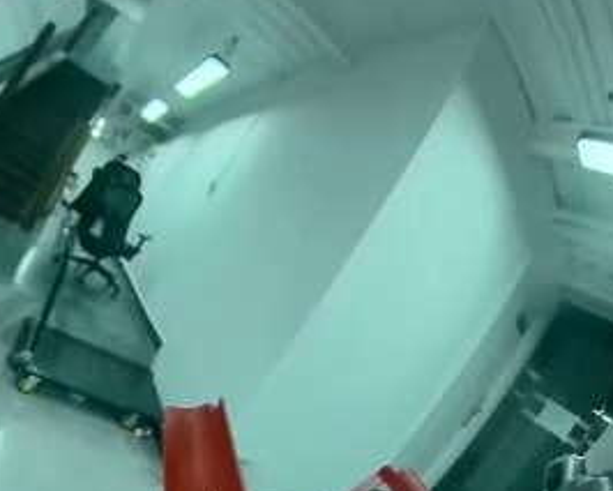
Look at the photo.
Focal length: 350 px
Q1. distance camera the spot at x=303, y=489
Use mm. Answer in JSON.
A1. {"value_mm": 1727}

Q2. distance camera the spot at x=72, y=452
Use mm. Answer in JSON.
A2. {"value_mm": 1078}

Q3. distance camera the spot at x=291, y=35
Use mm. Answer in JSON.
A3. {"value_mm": 2704}

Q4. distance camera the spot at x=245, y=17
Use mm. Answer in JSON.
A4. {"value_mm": 2706}

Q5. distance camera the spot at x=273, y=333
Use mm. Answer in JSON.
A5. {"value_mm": 1545}

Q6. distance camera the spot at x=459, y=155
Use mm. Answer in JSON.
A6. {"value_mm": 1804}

